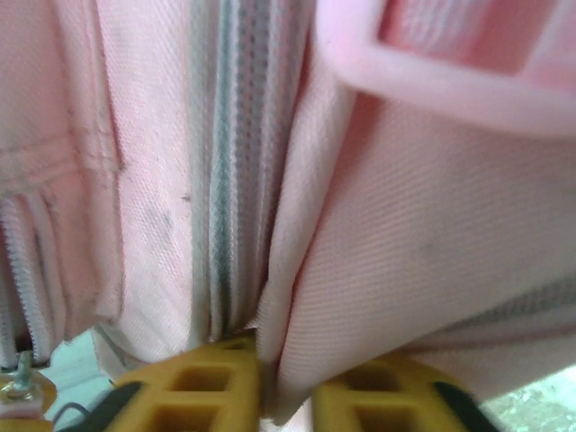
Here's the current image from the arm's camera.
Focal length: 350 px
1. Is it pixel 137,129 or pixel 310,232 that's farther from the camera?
pixel 137,129
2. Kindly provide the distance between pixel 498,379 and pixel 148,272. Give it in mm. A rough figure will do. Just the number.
95
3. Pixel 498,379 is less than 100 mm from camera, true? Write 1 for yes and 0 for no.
1
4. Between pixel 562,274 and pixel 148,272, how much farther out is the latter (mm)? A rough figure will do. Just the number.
46
